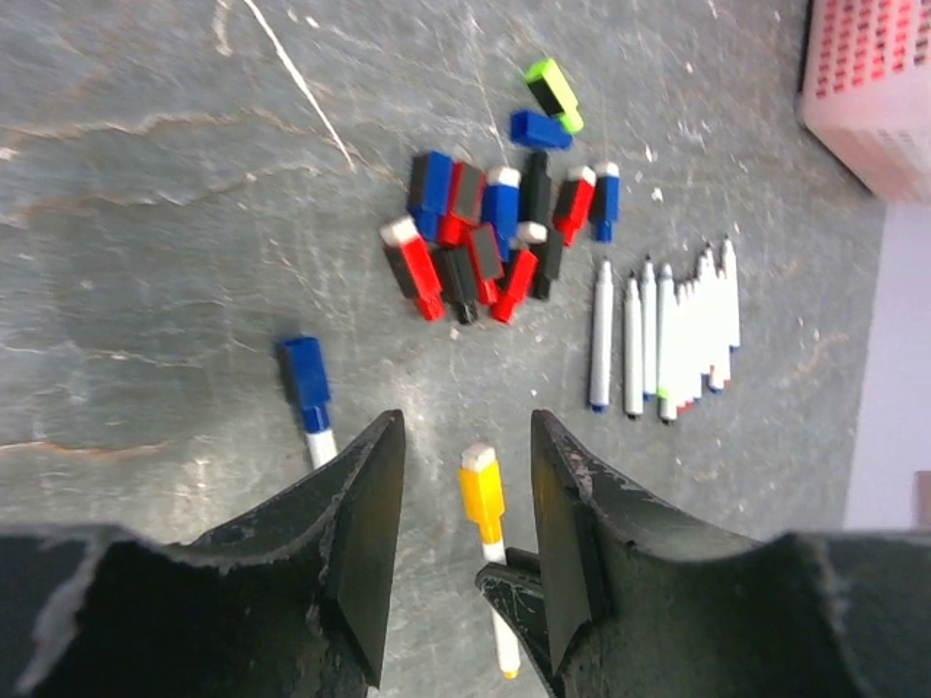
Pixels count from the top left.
[request] How far does the yellow-capped pen at (480,473) lie from the point of view of this shot? Tell me briefly.
[reply] Close to 21.6 cm.
[request] Determine whether the blue cap at (306,374) is positioned to the right of the gripper in the frame.
[reply] No
[request] By how much should the gripper move forward to bring its tips level with the blue cap at (306,374)? Tell me briefly.
[reply] 3.5 cm forward.
[request] How far should you strafe to line up with the yellow-capped pen at (480,473)? Tell me briefly.
[reply] I'd say 0.5 cm to the right.
